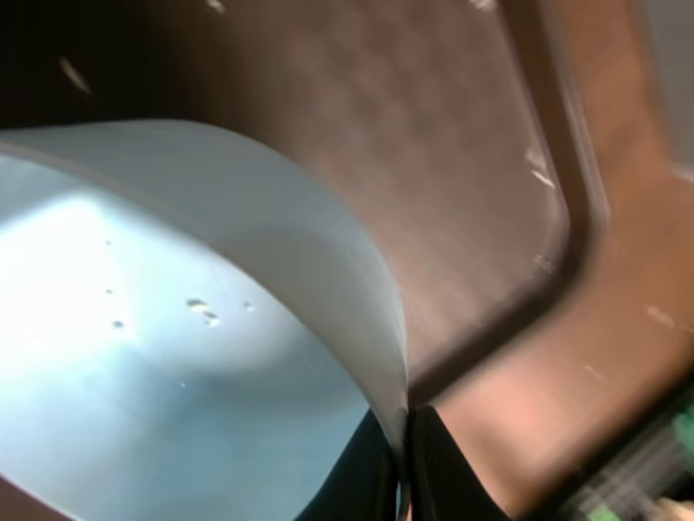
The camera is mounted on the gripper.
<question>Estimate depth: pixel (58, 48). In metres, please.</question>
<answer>0.143</answer>
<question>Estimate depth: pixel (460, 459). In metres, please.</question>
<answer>0.069</answer>
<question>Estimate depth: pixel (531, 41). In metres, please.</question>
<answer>0.183</answer>
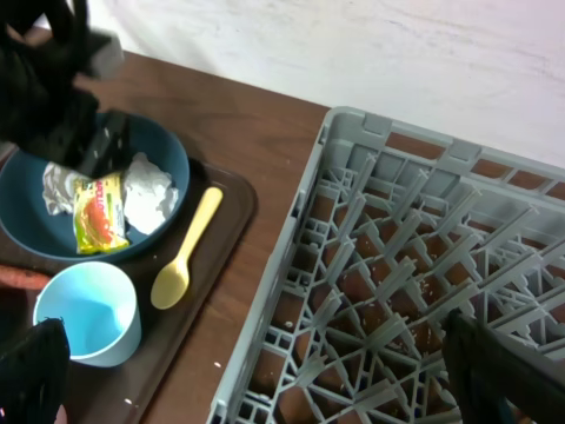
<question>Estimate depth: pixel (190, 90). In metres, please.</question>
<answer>0.560</answer>
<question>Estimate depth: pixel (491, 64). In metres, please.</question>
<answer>0.464</answer>
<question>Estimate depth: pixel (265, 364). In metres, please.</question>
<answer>0.353</answer>
